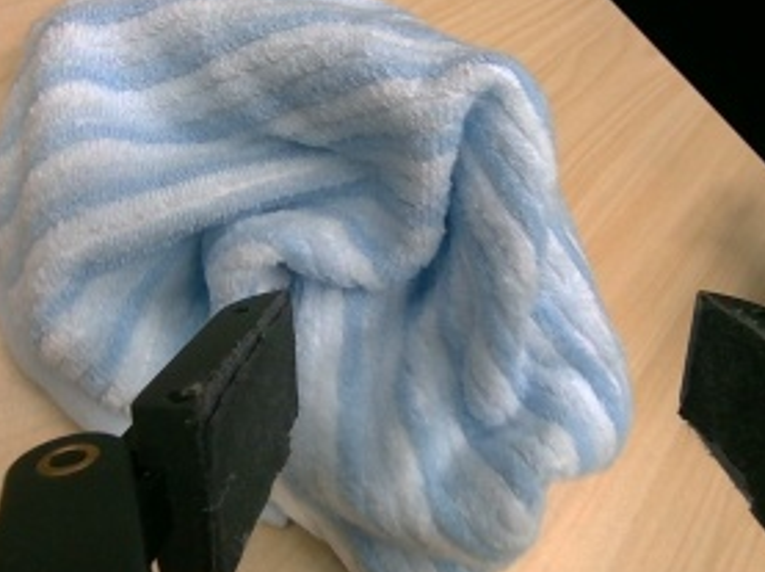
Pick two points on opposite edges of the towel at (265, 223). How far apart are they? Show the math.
True size ≈ 18.6 cm
Endpoints: (21, 74), (622, 441)
Apparent size = sqrt((622 - 21)^2 + (441 - 74)^2) = 704 px
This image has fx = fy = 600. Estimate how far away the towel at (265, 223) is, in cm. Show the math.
Depth = focal length * true size / apparent size = 600 * 18.6 / 704 = 15.9 cm
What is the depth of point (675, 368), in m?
0.277
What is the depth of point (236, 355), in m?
0.079
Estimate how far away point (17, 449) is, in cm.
15.4
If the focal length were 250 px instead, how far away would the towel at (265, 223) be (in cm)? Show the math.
Depth = focal length * true size / apparent size = 250 * 18.6 / 704 = 6.6 cm
